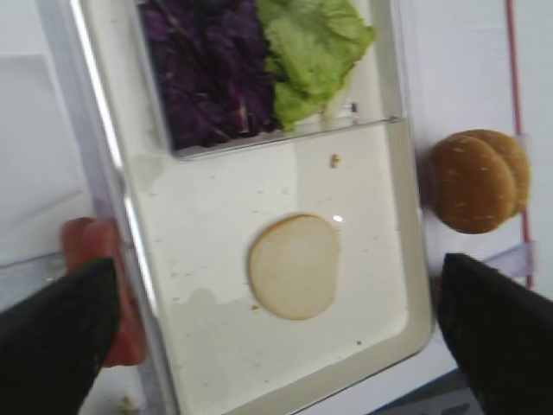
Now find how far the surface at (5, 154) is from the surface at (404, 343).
Around 37.6 cm.
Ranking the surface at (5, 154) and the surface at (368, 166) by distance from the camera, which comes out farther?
The surface at (368, 166).
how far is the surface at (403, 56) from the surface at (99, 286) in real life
Around 36.6 cm.
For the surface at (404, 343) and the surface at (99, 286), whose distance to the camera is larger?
The surface at (404, 343).
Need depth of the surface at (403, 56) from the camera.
Around 40.0 cm.
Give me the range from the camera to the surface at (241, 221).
Around 34.4 cm.
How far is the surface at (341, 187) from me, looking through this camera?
Around 38.4 cm.
